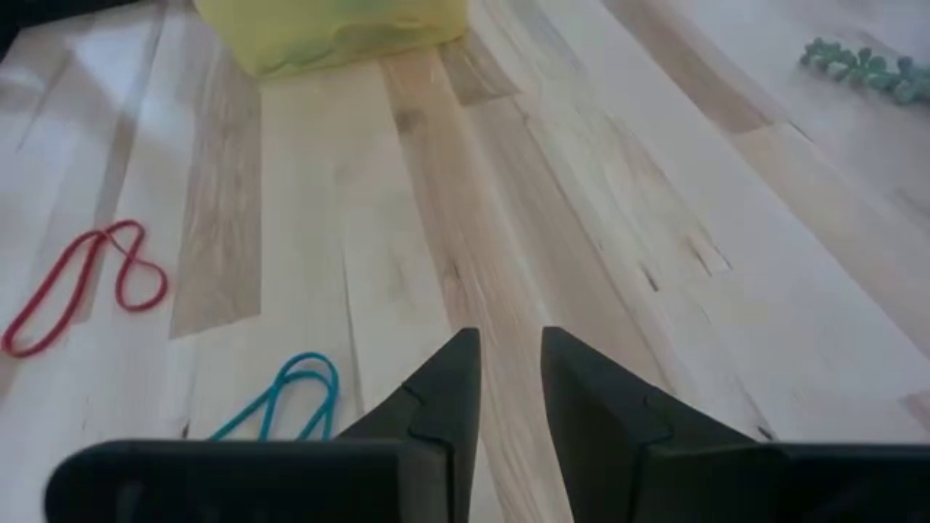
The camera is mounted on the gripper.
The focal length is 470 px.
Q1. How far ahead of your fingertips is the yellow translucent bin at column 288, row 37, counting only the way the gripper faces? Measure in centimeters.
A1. 26.5

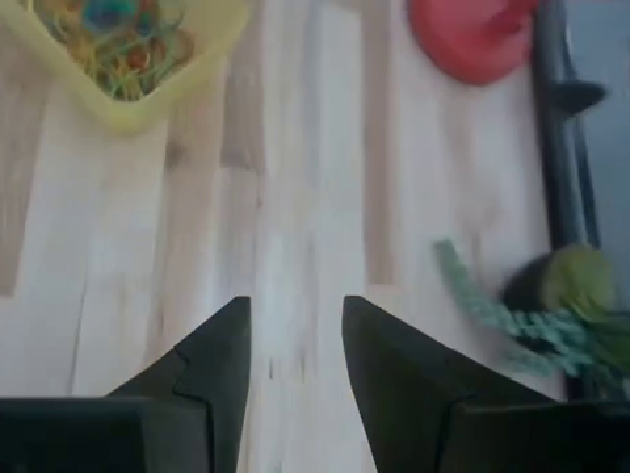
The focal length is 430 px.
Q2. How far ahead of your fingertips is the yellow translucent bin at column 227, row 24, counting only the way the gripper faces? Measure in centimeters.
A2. 30.8

